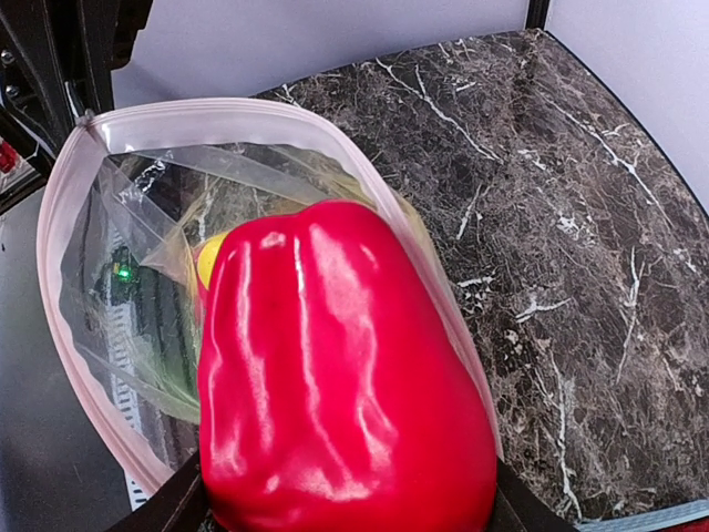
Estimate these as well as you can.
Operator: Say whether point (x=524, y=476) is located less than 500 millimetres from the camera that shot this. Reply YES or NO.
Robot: YES
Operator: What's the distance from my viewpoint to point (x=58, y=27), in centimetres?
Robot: It's 10.6 centimetres away.
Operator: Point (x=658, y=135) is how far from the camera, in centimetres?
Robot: Around 42.8 centimetres.
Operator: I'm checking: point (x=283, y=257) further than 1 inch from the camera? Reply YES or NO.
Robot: YES
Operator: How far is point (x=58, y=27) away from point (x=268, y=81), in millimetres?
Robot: Best guess: 542 millimetres.
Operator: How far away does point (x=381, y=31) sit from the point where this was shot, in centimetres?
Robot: It's 56.0 centimetres away.
